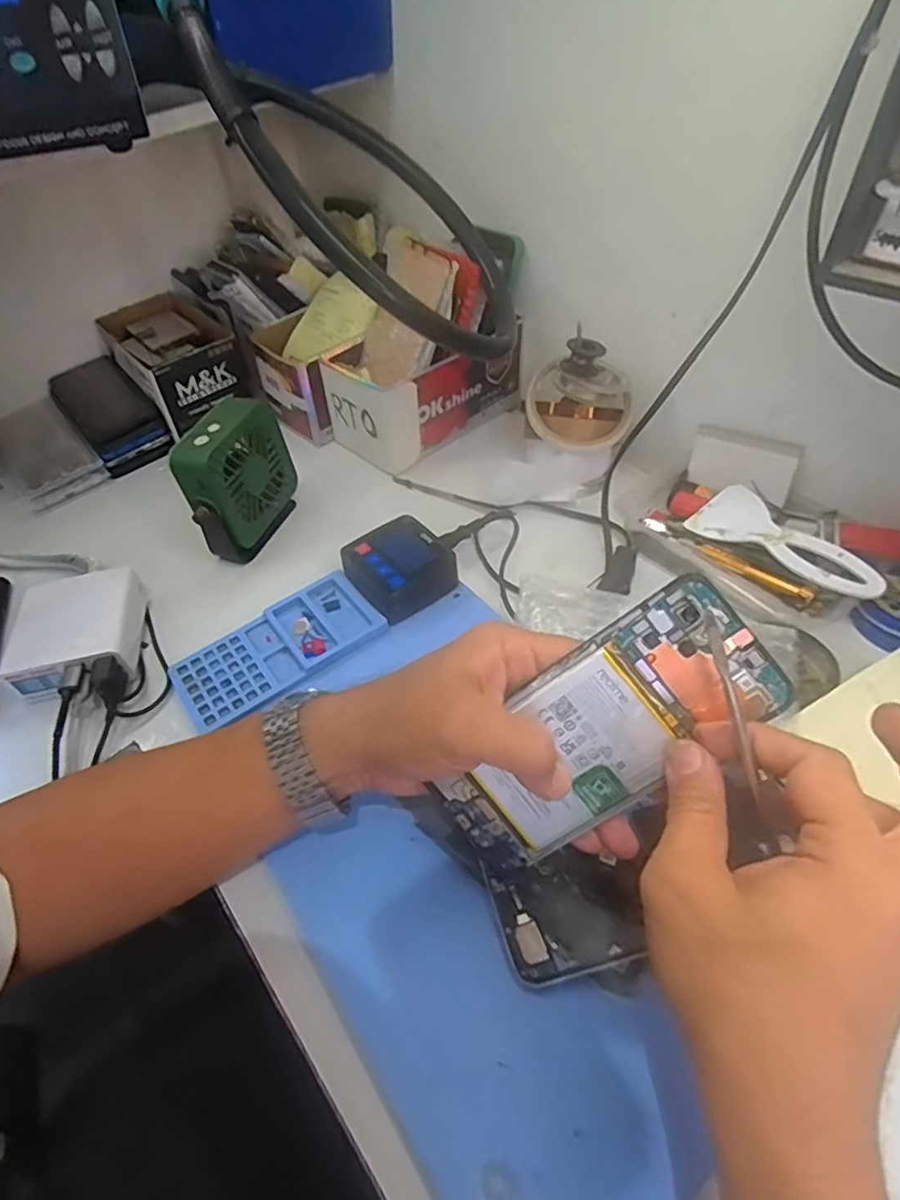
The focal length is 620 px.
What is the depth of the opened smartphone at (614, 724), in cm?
28.4
